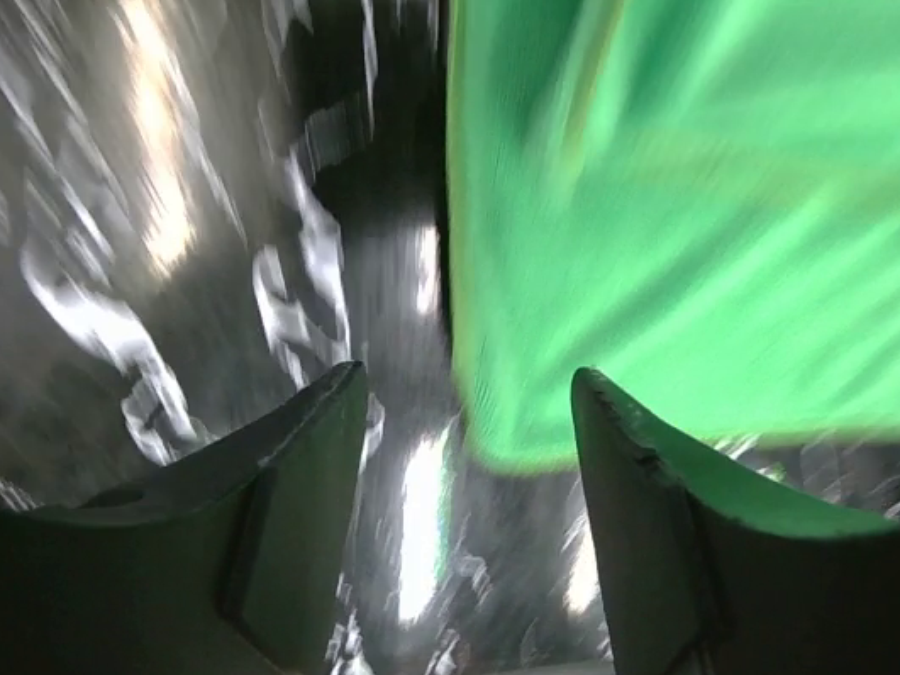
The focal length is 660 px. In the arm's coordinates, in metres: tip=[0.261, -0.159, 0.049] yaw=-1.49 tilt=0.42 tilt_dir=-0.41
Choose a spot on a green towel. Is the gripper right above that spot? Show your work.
Green towel: pixel (733, 97)
Where the gripper would land: (437, 290)
Gap right in the image ≈ 0.080 m
Gap up in the image ≈ 0.053 m
Image right, in the arm's axes = (cos(yaw), sin(yaw)) = (cos(-1.49), sin(-1.49)) = (0.081, -0.997)
Image up, in the arm's axes = (-sin(yaw), cos(yaw)) = (0.997, 0.081)
Move = gap right * image right + gap up * image up = 0.080 * (0.081, -0.997) + 0.053 * (0.997, 0.081) = (0.059, -0.075) m
New position = tip + move = (0.261, -0.159) + (0.059, -0.075) = (0.320, -0.234) m
Distance to move = sqrt(0.059^2 + (-0.075)^2) = 0.095 m
Lined up (within 0.02 m)? 0.095 >= 0.02, so no
